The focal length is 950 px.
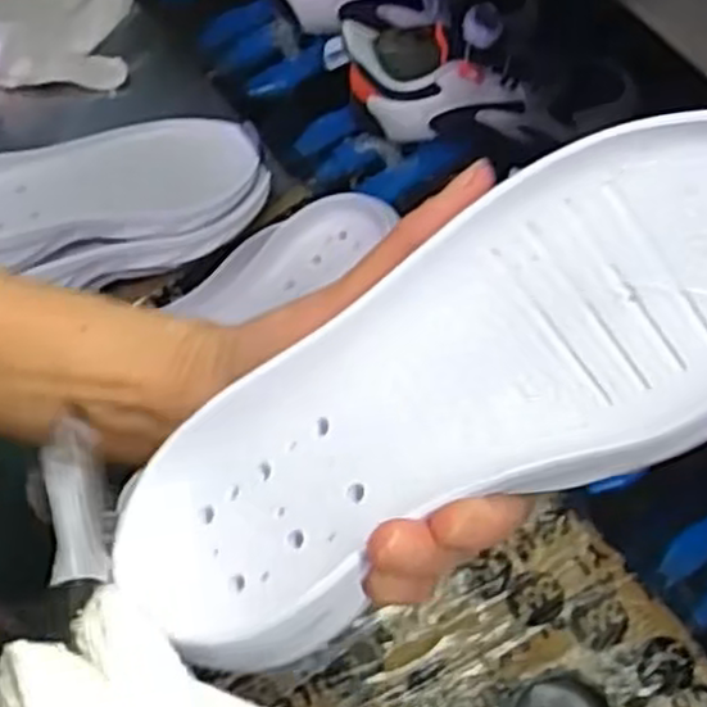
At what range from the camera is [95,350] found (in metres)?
0.321

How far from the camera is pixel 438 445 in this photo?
273 mm

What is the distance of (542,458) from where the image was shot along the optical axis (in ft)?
0.819

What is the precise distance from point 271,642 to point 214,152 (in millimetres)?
445

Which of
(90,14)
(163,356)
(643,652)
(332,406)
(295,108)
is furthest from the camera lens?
(295,108)

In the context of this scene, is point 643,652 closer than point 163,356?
No

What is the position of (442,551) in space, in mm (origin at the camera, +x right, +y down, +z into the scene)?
(24, 54, 255)

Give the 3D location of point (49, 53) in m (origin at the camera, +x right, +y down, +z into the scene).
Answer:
(-0.229, -0.226, 0.740)

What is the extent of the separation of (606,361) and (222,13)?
0.643 meters

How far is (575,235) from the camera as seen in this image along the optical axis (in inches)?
10.86

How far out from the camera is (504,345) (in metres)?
0.276

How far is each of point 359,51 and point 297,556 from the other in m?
0.490

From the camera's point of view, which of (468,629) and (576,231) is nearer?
(576,231)

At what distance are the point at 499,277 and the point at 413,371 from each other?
38mm

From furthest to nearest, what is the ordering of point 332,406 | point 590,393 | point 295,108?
point 295,108 > point 332,406 > point 590,393

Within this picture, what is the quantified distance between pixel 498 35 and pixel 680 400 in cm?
48.5

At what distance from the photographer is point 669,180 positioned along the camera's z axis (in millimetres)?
260

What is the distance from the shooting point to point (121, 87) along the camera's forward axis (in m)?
0.756

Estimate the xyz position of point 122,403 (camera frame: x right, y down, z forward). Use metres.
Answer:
(-0.078, 0.017, 0.322)

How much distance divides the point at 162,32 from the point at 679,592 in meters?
0.586

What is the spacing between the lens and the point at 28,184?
62.4 centimetres

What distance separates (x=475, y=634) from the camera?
0.546 metres

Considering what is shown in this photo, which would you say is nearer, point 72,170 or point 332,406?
point 332,406
